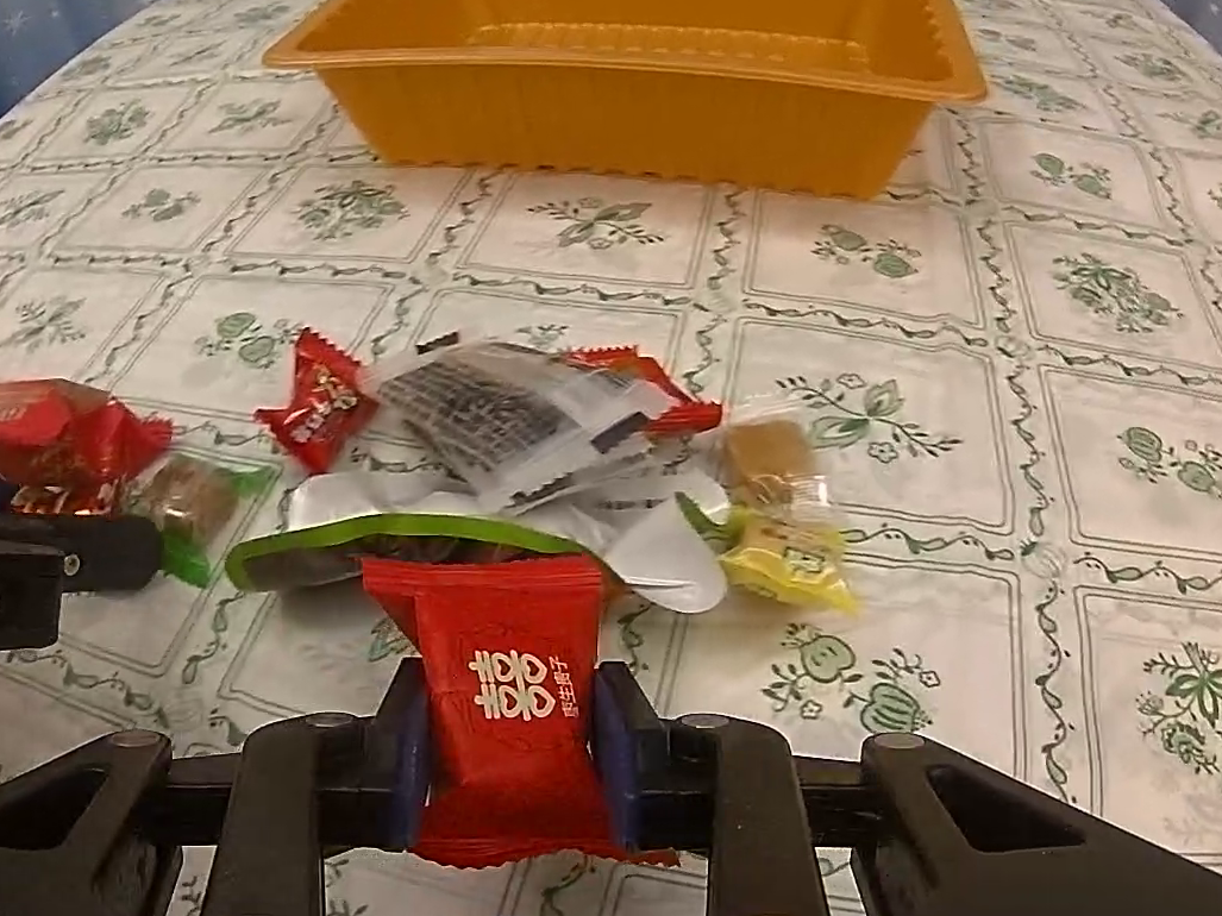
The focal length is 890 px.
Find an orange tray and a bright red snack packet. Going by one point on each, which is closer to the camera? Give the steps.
Orange tray: pixel (486, 73), depth: about 30.2 cm
Bright red snack packet: pixel (505, 637), depth: about 12.9 cm
Comparison: 12.9 < 30.2
Closer to the camera: bright red snack packet
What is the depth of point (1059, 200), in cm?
30.7
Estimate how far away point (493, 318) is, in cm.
28.8
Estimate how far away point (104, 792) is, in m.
0.076
